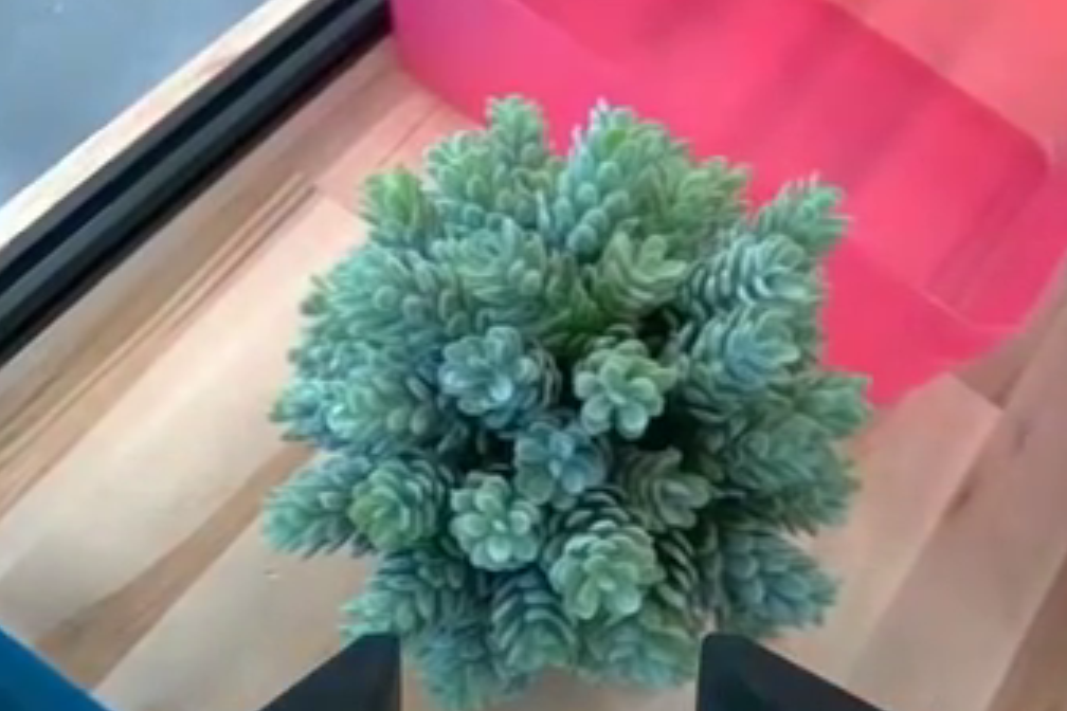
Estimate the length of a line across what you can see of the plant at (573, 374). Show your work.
Physical size ≈ 12.1 cm
Opposite edges: (537, 678), (606, 110)
Apparent size = √((606 - 537)² + (678 - 110)²) = 572 px
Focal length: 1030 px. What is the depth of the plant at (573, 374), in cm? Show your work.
Distance = focal length · physical size / apparent size = 1030 · 12.1 / 572 = 21.8 cm
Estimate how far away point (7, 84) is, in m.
1.430
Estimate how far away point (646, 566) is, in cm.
19.6
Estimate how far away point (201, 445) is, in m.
0.326
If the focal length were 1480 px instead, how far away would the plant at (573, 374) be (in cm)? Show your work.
Distance = focal length · physical size / apparent size = 1480 · 12.1 / 572 = 31.3 cm
